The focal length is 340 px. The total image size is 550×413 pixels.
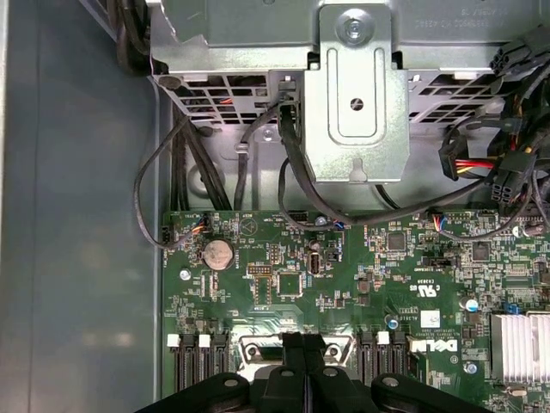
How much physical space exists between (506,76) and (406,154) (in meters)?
0.067

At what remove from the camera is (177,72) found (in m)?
0.161

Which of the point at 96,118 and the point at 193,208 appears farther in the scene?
the point at 193,208

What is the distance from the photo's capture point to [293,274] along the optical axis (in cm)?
23.5

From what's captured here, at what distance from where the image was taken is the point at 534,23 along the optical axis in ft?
0.509

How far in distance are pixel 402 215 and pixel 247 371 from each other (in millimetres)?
149

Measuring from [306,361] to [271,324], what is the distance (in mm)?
114

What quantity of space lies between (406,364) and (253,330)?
0.104 m

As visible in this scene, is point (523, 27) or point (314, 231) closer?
point (523, 27)

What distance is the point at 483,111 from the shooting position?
214 millimetres

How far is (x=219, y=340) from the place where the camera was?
8.75 inches

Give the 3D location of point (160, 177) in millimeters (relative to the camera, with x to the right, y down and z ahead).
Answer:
(-80, -23, 237)

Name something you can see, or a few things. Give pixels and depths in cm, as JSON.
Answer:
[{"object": "metal drive cage", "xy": [357, 95], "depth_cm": 15.6}]

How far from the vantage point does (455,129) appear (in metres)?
0.220

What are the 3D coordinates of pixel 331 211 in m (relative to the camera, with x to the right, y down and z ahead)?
(0.031, 0.000, 0.189)

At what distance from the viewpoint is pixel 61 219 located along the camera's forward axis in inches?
5.29

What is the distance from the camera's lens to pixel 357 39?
0.516ft

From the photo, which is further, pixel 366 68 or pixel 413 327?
pixel 413 327
